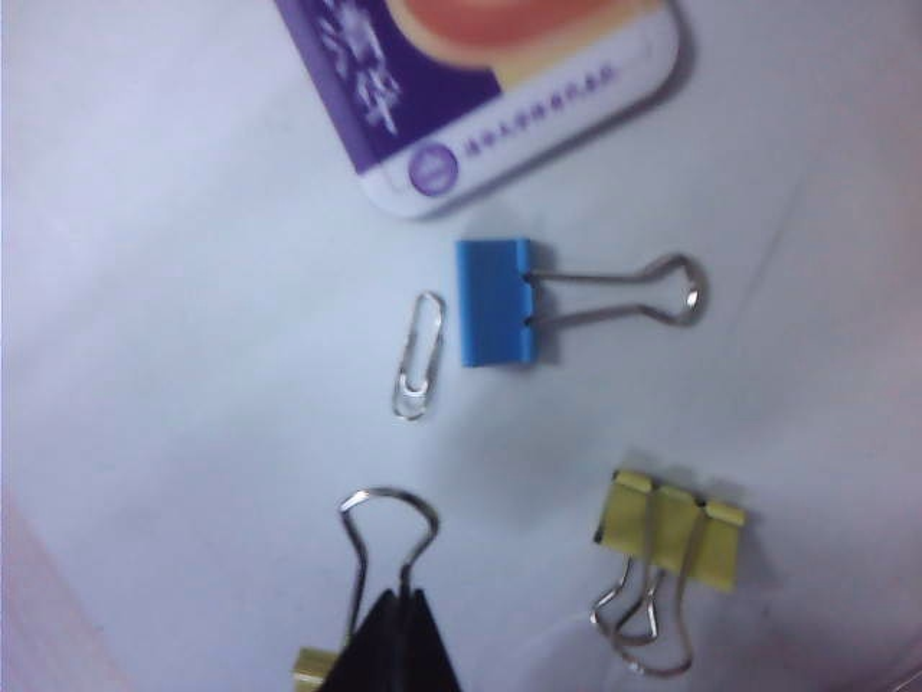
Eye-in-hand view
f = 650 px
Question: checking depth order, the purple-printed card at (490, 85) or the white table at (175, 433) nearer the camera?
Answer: the purple-printed card

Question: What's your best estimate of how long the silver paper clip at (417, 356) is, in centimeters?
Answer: 2.9 centimeters

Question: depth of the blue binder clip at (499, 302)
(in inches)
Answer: 5.2 inches

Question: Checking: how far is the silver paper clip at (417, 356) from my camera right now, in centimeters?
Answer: 14.4 centimeters

